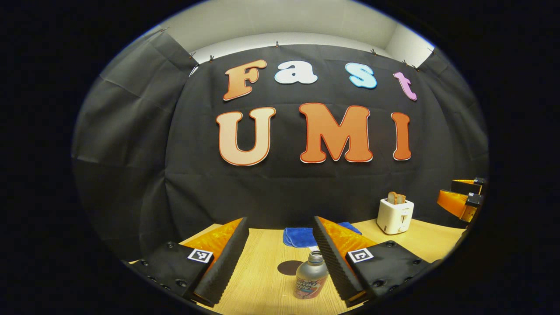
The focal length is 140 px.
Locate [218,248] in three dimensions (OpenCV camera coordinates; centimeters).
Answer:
(-4.5, 7.5, 7.7)

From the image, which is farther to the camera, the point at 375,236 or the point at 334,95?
the point at 334,95

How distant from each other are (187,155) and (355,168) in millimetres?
855

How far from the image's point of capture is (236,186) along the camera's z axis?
2.028 ft

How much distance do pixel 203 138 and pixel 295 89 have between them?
0.549m

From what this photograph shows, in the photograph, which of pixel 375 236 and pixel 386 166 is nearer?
pixel 375 236

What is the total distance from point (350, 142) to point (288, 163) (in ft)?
1.008

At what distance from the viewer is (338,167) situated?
1.931 ft

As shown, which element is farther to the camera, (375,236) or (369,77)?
(369,77)

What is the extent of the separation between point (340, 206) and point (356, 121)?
0.469m

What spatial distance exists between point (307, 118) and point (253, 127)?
0.839 ft

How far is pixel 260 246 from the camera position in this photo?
0.456 meters

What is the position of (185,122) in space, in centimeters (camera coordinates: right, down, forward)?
(-54.8, -24.9, 65.3)

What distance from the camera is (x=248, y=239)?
0.500 meters

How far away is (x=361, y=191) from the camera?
1.926 feet

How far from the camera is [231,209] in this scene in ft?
2.032

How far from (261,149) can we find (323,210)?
1.408 ft

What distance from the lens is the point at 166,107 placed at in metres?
0.592

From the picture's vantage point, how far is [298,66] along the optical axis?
2.070 ft

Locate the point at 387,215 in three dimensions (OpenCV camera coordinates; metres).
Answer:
(0.473, 0.276, 0.430)

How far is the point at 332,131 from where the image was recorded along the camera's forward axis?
1.920 feet
